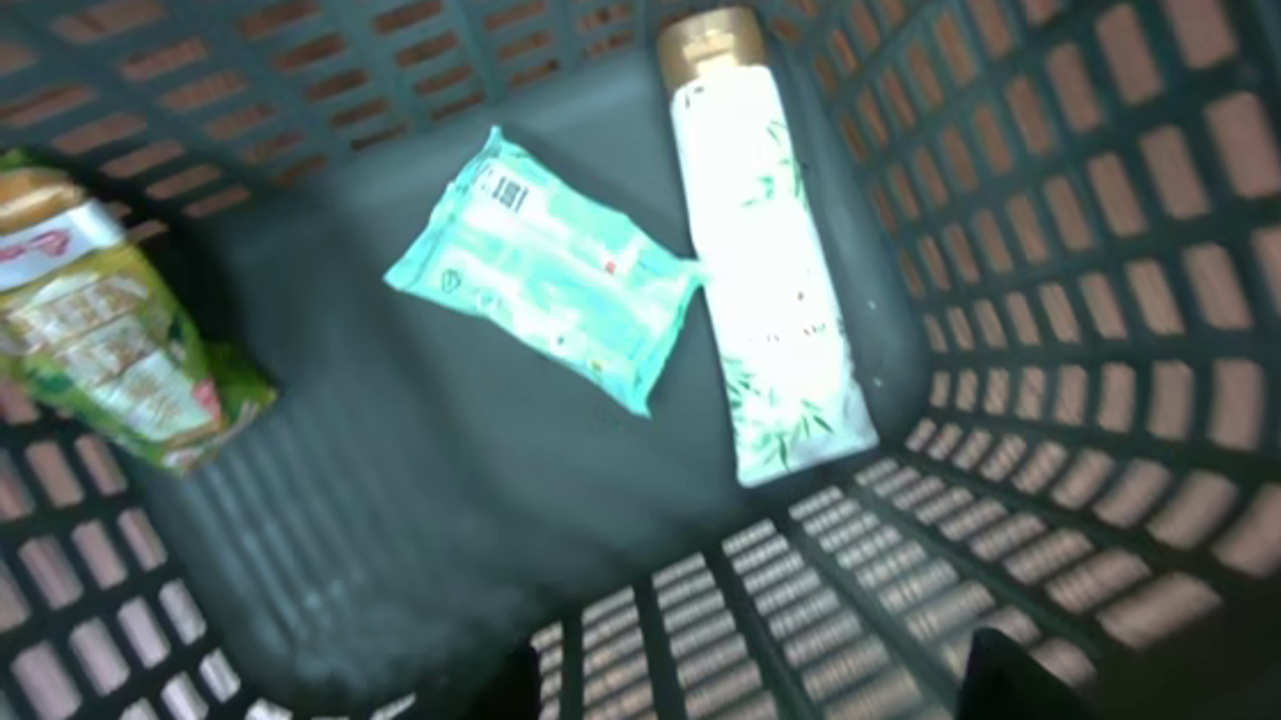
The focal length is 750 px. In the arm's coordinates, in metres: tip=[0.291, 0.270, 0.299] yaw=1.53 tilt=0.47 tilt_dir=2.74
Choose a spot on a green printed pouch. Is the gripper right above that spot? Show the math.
Green printed pouch: at (115, 317)
Where the gripper would land: (631, 466)
Gap right in the picture ≈ -0.181 m
Gap up in the picture ≈ 0.060 m
Picture right, in the arm's axes = (cos(yaw), sin(yaw)) = (cos(1.53), sin(1.53)) = (0.041, 0.999)
Picture up, in the arm's axes = (-sin(yaw), cos(yaw)) = (-0.999, 0.041)
Move = gap right × picture right + gap up × picture up = -0.181 × (0.041, 0.999) + 0.060 × (-0.999, 0.041) = (-0.067, -0.178) m
Target = tip + move = (0.291, 0.270) + (-0.067, -0.178) = (0.224, 0.092) m
Length of the move = √((-0.067)² + (-0.178)²) = 0.190 m
Lined up (within 0.02 m)? 0.190 ≥ 0.02, so no
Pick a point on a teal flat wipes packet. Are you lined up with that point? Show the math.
Teal flat wipes packet: at (539, 269)
Where the gripper would land: (631, 466)
Gap right in the picture ≈ -0.043 m
Gap up in the picture ≈ 0.091 m
Picture right, in the arm's axes = (cos(yaw), sin(yaw)) = (cos(1.53), sin(1.53)) = (0.041, 0.999)
Picture up, in the arm's axes = (-sin(yaw), cos(yaw)) = (-0.999, 0.041)
Move = gap right × picture right + gap up × picture up = -0.043 × (0.041, 0.999) + 0.091 × (-0.999, 0.041) = (-0.093, -0.039) m
Target = tip + move = (0.291, 0.270) + (-0.093, -0.039) = (0.198, 0.231) m
Length of the move = √((-0.093)² + (-0.039)²) = 0.101 m
Lined up (within 0.02 m)? 0.101 ≥ 0.02, so no
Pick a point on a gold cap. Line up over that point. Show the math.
Gold cap: at (713, 42)
Where the gripper would land: (631, 466)
Gap right in the picture ≈ 0.031 m
Gap up in the picture ≈ 0.190 m
Picture right, in the arm's axes = (cos(yaw), sin(yaw)) = (cos(1.53), sin(1.53)) = (0.041, 0.999)
Picture up, in the arm's axes = (-sin(yaw), cos(yaw)) = (-0.999, 0.041)
Move = gap right × picture right + gap up × picture up = 0.031 × (0.041, 0.999) + 0.190 × (-0.999, 0.041) = (-0.189, 0.039) m
Target = tip + move = (0.291, 0.270) + (-0.189, 0.039) = (0.102, 0.309) m
Length of the move = √((-0.189)² + 0.039²) = 0.193 m
Lined up before moving (within 0.02 m)? 0.193 ≥ 0.02, so no
